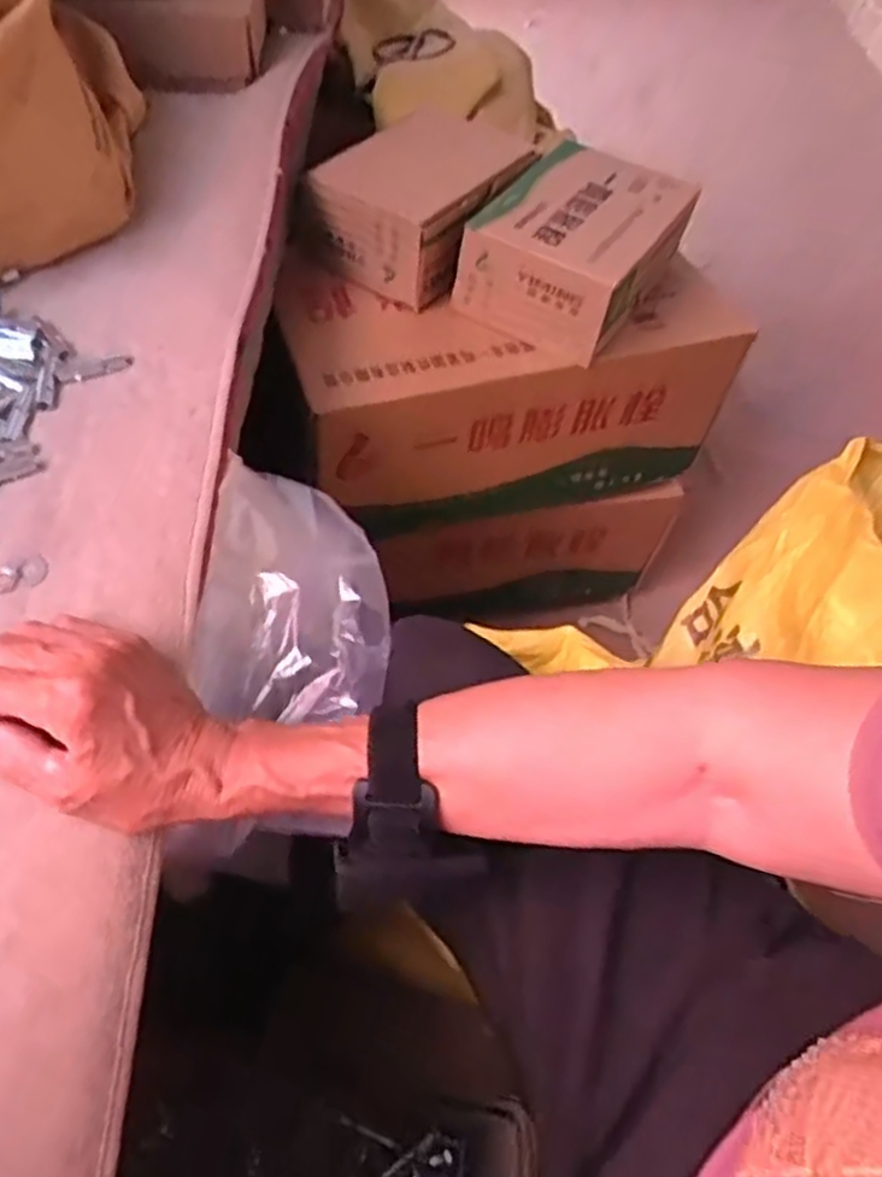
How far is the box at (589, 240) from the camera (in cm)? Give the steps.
Opposite edges: (608, 154), (527, 343)
Real span ≈ 17.2 cm
Apparent span = √((608 − 527)² + (343 − 154)²) = 206 px
Focal length ≈ 830 px
Distance = focal length × real span ÷ apparent span = 830 × 17.2 ÷ 206 = 69.3 cm
